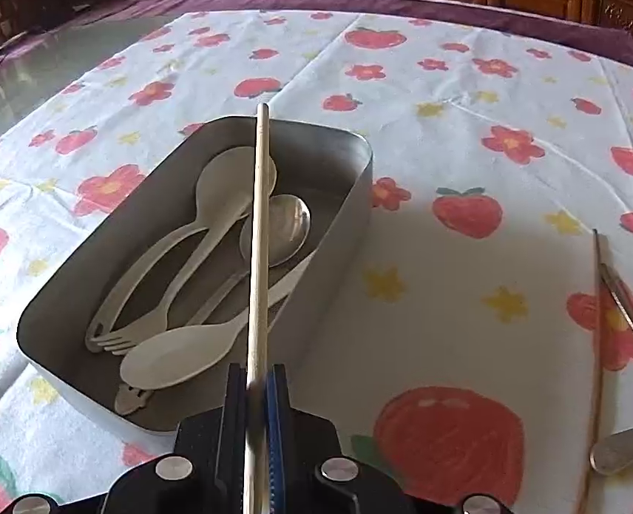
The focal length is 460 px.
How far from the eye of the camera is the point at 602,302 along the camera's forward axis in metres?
0.239

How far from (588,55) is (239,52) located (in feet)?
1.595

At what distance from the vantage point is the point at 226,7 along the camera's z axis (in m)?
1.122

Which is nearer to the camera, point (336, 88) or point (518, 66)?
point (336, 88)

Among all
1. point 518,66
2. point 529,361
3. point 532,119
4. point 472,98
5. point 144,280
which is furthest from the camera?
point 518,66

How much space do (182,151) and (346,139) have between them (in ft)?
0.348

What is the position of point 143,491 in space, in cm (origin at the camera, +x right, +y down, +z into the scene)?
(-2.9, 4.1, 6.7)

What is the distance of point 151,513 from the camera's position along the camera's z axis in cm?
6.2

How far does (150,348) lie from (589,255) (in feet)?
0.900

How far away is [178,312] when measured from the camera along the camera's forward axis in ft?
0.825

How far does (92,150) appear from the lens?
39.8 centimetres

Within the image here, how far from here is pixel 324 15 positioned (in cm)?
62.7

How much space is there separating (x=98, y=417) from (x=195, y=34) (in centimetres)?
61.5

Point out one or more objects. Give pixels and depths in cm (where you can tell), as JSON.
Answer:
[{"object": "pale chopstick", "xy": [259, 242]}, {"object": "tin tray", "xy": [332, 242], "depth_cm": 22.4}]

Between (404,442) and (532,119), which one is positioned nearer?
(404,442)

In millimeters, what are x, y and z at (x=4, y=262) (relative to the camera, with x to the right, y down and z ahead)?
(-241, 3, 295)

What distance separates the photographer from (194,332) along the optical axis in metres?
0.228

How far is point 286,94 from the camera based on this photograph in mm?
438
